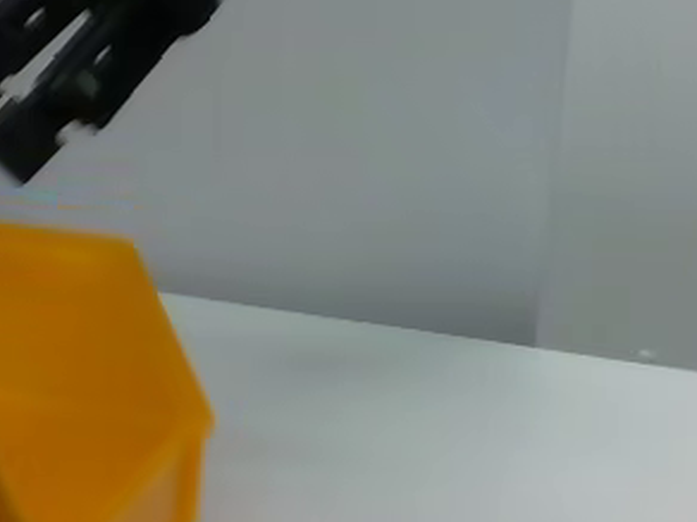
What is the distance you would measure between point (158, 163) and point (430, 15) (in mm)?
188

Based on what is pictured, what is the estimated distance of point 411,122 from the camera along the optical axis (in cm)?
85.6

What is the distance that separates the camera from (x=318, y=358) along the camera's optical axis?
773 mm

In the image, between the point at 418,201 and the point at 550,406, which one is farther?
the point at 418,201

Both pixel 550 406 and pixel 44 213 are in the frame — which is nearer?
pixel 550 406

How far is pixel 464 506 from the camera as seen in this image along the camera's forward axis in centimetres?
60.5

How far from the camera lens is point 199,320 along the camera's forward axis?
82.3 cm

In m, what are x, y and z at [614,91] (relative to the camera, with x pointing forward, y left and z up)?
(2.343, -0.416, 0.269)

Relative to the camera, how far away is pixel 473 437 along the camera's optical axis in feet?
2.240

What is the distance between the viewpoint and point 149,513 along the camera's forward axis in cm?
45.3

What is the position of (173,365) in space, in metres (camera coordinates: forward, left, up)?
(0.496, 0.060, -0.036)

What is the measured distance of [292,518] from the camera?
576 millimetres

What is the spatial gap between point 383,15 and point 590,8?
5.062ft

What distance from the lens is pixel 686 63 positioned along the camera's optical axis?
2.319m

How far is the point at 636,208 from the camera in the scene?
238.2 centimetres

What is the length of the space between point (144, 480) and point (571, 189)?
1999mm

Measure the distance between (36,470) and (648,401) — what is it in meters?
0.356

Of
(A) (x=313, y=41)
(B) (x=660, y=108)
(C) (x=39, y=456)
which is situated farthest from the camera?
(B) (x=660, y=108)

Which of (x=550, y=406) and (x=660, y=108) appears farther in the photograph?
(x=660, y=108)

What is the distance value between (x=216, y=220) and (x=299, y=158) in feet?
0.216

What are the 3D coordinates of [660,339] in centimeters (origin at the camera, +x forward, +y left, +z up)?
(243.5, -49.7, -12.5)

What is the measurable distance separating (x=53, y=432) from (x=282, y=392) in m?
0.227

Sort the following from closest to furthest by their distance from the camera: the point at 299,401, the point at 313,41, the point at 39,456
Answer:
1. the point at 39,456
2. the point at 299,401
3. the point at 313,41
